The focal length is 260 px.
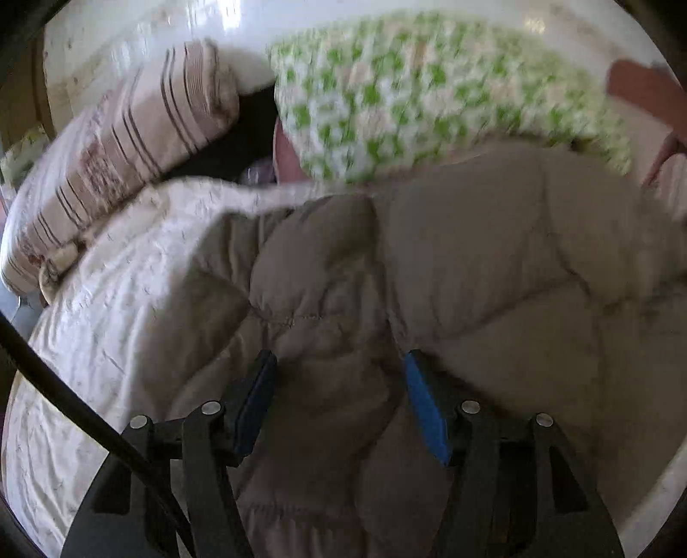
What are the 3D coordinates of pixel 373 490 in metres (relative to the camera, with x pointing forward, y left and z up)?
(0.079, -0.012, -0.077)

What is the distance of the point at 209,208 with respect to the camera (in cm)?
36.1

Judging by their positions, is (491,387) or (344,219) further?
(344,219)

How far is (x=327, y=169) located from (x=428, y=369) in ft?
0.96

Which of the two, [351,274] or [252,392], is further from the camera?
[351,274]

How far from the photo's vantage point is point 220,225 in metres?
0.18

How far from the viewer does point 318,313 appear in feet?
0.44

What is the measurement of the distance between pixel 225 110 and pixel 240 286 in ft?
1.14

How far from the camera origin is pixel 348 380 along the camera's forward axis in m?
0.11

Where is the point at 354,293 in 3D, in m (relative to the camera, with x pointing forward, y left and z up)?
(0.132, -0.006, -0.003)

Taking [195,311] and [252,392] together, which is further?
[195,311]

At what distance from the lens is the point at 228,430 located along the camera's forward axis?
0.209 ft

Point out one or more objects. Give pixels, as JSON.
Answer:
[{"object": "jacket", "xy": [472, 266]}]

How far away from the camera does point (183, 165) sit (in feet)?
1.23

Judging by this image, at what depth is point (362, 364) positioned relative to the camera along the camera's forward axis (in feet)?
0.38

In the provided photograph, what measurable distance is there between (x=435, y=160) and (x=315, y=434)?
0.35m

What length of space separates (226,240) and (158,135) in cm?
31.6

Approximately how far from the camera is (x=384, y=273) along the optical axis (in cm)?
13.5
